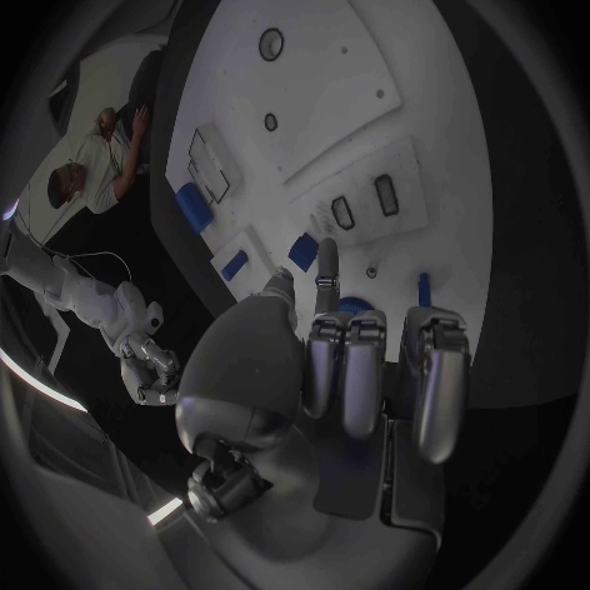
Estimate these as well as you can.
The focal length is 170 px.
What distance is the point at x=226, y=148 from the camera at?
15.7 centimetres
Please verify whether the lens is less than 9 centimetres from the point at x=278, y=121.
no
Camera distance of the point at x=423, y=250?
11.5 centimetres
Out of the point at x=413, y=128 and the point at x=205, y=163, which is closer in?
the point at x=413, y=128
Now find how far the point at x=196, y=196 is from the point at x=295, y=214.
17.4 centimetres
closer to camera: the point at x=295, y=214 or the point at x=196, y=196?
the point at x=295, y=214
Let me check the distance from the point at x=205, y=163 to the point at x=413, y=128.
20.5 centimetres
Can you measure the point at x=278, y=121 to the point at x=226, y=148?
8.1 centimetres
